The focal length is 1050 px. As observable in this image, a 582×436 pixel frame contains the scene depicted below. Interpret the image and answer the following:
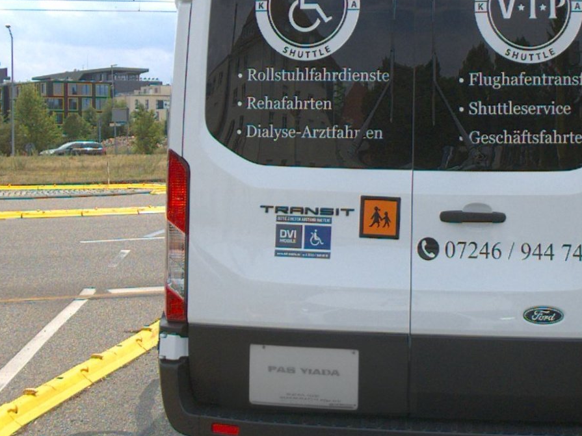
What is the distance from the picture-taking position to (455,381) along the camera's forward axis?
149 inches

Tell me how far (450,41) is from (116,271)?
837cm

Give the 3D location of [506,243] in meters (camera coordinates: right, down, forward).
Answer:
(0.78, 0.09, 3.77)

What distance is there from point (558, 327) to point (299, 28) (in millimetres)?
1411

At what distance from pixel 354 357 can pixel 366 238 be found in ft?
1.36

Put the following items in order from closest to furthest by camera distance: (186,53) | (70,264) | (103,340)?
(186,53) → (103,340) → (70,264)

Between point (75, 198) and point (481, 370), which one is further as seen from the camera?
point (75, 198)

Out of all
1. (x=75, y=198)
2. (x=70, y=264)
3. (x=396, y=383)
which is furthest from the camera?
(x=75, y=198)

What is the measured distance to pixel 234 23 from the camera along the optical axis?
13.2ft

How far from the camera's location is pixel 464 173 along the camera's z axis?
383cm

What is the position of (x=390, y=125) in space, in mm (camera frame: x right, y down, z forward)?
(363, -322, 3809)

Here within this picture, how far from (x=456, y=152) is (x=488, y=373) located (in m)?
0.77

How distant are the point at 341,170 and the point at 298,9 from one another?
586 millimetres

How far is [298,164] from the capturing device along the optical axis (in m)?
3.93

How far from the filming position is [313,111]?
3904 millimetres

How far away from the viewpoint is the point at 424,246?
3840mm

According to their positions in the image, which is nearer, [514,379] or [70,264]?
[514,379]

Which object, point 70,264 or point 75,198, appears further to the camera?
point 75,198

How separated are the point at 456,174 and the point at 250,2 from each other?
1.02 meters

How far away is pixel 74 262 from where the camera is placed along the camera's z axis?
12.3 m

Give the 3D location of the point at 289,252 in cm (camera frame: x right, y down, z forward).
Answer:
(-1, 12, 385)

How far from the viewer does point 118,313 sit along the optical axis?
9.27m

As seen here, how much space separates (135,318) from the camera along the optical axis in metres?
8.75
